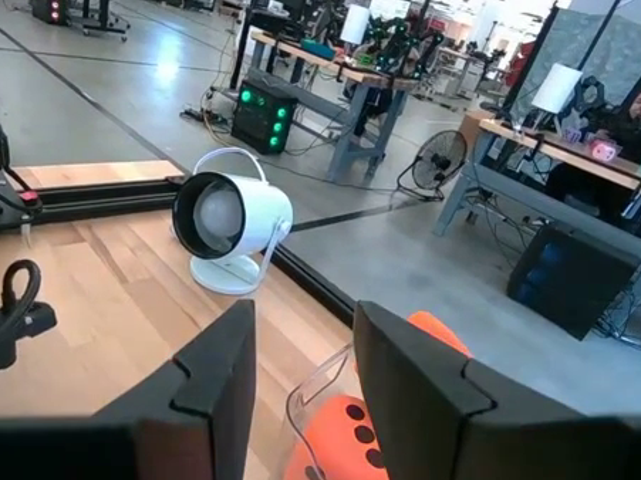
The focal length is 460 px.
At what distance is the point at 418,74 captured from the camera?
11.706 ft

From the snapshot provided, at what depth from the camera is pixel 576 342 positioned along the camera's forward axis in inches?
104.00

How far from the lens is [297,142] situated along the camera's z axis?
13.593 ft

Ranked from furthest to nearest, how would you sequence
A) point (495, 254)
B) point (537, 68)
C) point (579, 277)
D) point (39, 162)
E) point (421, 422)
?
1. point (537, 68)
2. point (495, 254)
3. point (579, 277)
4. point (39, 162)
5. point (421, 422)

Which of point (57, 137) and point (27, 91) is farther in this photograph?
point (27, 91)

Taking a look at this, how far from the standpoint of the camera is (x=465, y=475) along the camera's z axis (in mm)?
64

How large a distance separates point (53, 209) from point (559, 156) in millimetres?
2836

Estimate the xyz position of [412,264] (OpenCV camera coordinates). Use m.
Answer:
(0.545, 0.149, 2.870)

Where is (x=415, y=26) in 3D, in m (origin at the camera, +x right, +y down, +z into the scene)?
(0.690, -1.577, 3.502)

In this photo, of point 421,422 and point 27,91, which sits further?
point 27,91

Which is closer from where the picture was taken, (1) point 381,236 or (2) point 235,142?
(1) point 381,236

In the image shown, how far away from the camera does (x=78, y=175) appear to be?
0.75 m

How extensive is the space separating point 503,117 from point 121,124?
269.6cm

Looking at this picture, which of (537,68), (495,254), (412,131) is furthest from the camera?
(412,131)

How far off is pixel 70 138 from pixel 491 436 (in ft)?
10.60

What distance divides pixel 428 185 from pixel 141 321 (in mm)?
3689

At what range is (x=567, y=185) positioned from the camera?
3.02 m

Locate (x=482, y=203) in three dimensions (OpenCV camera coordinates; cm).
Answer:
(116.5, -26.5, 352.0)

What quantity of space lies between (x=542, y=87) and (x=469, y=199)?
884mm

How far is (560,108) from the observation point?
298.5cm

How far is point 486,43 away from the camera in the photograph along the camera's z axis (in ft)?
16.09

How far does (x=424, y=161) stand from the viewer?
4.00 meters

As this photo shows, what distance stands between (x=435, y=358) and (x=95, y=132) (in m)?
3.36
